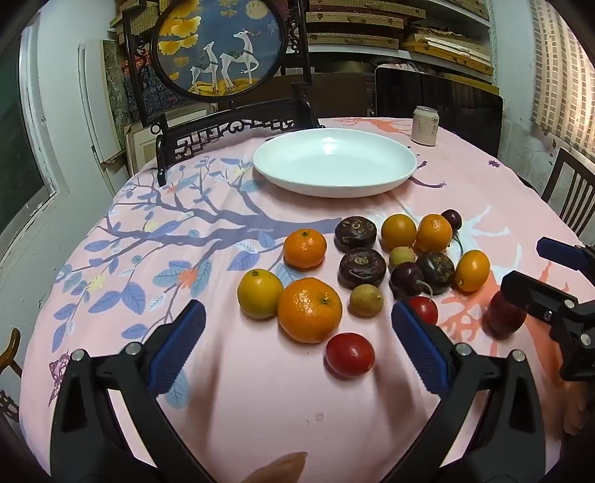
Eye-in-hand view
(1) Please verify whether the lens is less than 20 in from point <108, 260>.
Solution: yes
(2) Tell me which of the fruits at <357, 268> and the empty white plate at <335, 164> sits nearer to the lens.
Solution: fruits
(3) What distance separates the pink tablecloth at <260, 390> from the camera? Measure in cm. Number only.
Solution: 12.7
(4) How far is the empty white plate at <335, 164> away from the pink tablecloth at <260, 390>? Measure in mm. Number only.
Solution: 340
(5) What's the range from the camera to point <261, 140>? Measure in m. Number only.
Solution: 0.505
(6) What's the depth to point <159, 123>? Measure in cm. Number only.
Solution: 38.3
